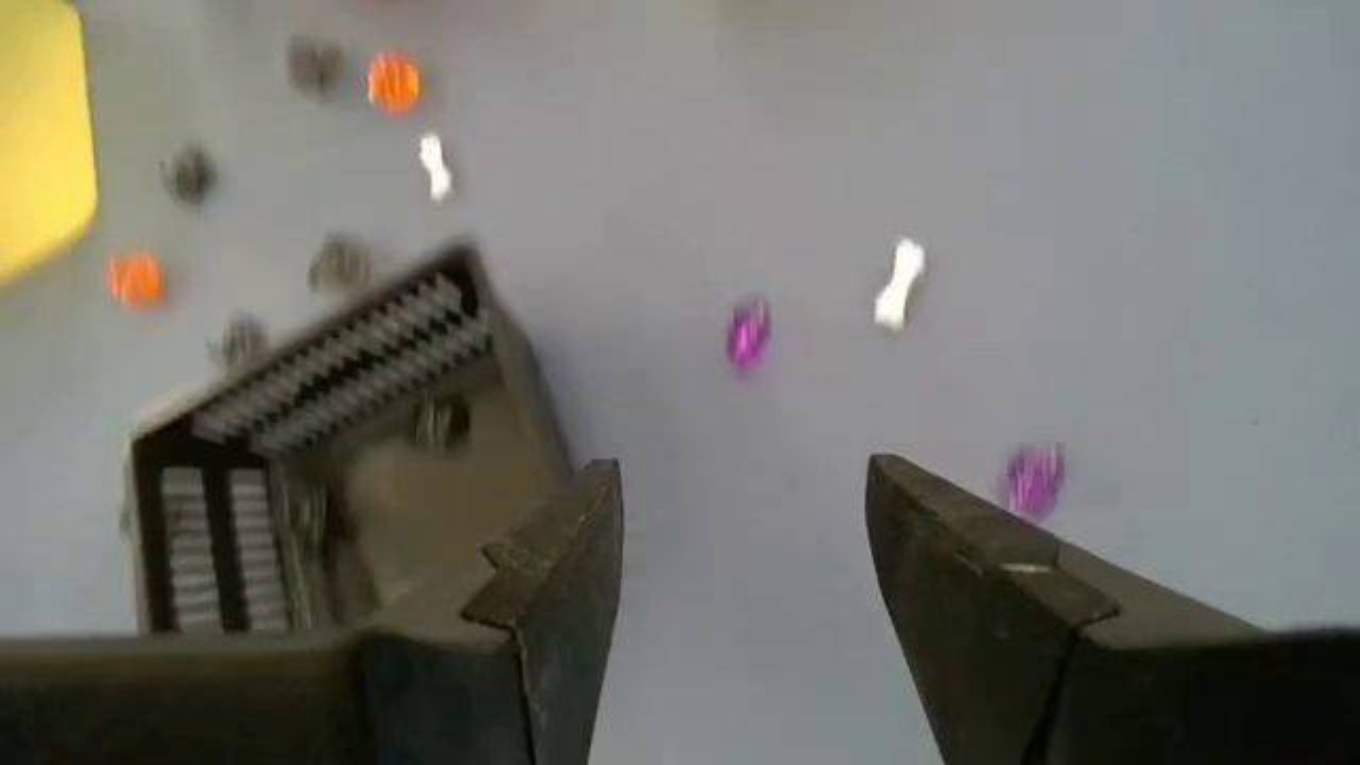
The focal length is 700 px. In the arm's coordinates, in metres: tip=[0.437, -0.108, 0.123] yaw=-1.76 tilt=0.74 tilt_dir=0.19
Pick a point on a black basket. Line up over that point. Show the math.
Black basket: pixel (338, 468)
Where the gripper would land: (829, 555)
Gap right in the image ~ -0.194 m
Gap up in the image ~ 0.038 m
Image right, in the arm's axes = (cos(yaw), sin(yaw)) = (cos(-1.76), sin(-1.76)) = (-0.188, -0.982)
Image up, in the arm's axes = (-sin(yaw), cos(yaw)) = (0.982, -0.188)
Move = gap right * image right + gap up * image up = -0.194 * (-0.188, -0.982) + 0.038 * (0.982, -0.188) = (0.074, 0.183) m
Target = tip + move = (0.437, -0.108) + (0.074, 0.183) = (0.511, 0.075) m
Length of the move = sqrt(0.074**2 + 0.183**2) = 0.197 m
Lined up before moving (within 0.02 m)? 0.197 >= 0.02, so no
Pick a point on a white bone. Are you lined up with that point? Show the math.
White bone: pixel (899, 285)
Where the gripper would land: (829, 555)
Gap right in the image ~ 0.030 m
Gap up in the image ~ 0.085 m
Image right, in the arm's axes = (cos(yaw), sin(yaw)) = (cos(-1.76), sin(-1.76)) = (-0.188, -0.982)
Image up, in the arm's axes = (-sin(yaw), cos(yaw)) = (0.982, -0.188)
Move = gap right * image right + gap up * image up = 0.030 * (-0.188, -0.982) + 0.085 * (0.982, -0.188) = (0.078, -0.045) m
Target = tip + move = (0.437, -0.108) + (0.078, -0.045) = (0.515, -0.153) m
Length of the move = sqrt(0.078**2 + (-0.045)**2) = 0.090 m
Lined up (within 0.02 m)? 0.090 >= 0.02, so no
